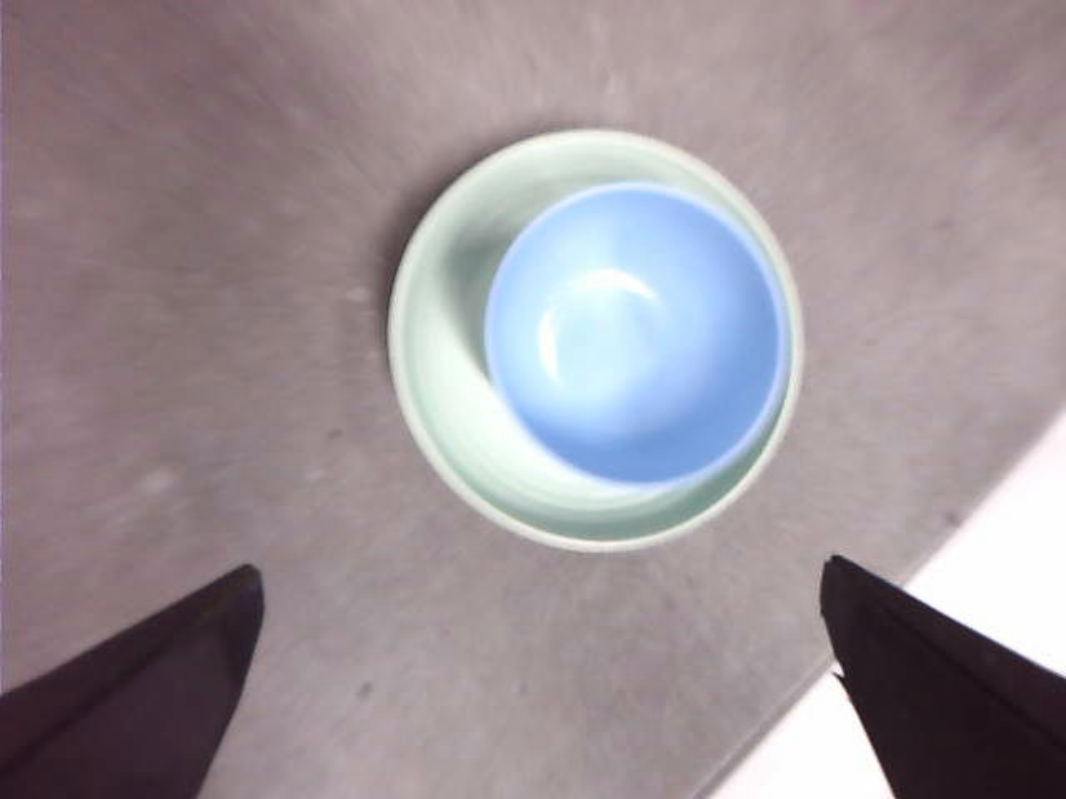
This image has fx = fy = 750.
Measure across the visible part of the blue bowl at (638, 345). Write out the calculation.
Real size ≈ 13.3 cm
Edges: (637, 183), (637, 481)
Size in pixels = 481 - 183 = 298 px
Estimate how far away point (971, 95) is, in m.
0.437
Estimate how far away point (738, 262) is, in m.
0.351
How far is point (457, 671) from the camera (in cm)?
36.8
